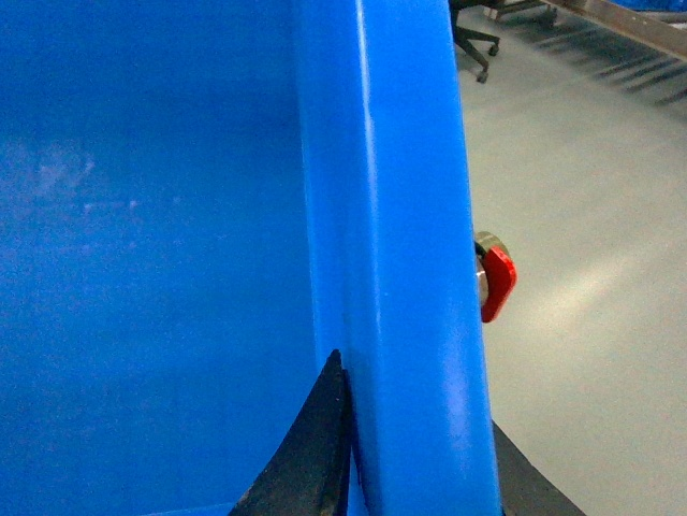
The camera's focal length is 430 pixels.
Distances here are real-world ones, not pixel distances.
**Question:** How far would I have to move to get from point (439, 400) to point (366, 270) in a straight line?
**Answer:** approximately 0.022 metres

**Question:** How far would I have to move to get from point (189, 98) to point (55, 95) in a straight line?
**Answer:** approximately 0.068 metres

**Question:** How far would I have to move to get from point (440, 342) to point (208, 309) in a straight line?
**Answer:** approximately 0.175 metres

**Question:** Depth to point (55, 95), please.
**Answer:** approximately 0.224 metres

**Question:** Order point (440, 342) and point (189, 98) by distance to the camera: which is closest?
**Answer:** point (440, 342)

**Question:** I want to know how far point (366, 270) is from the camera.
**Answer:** approximately 0.066 metres

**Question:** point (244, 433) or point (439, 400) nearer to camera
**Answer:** point (439, 400)

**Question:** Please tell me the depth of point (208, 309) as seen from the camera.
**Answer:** approximately 0.215 metres

